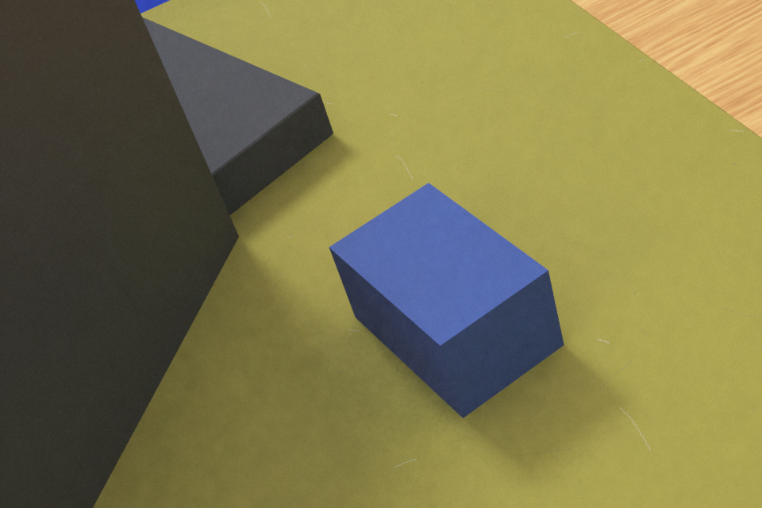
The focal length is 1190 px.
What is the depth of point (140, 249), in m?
0.47
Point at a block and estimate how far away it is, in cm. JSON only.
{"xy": [449, 297], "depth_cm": 42.0}
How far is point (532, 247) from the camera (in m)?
0.49
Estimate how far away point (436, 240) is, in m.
0.44
